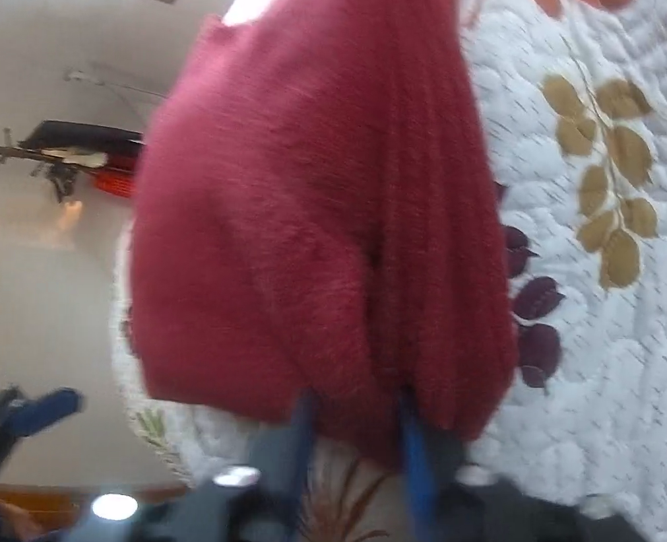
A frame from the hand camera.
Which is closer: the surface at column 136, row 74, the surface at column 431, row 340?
The surface at column 431, row 340
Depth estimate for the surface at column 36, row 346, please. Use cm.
199 centimeters
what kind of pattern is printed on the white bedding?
leaves on stems
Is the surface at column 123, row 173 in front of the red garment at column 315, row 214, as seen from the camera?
No
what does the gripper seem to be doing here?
handling or folding a cloth item
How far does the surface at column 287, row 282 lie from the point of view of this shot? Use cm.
13 centimeters
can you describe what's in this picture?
a gripper is up against a dark red knit piece of fabric lying on a white quilted cover with leafy prints, with some blurry objects off to the left.
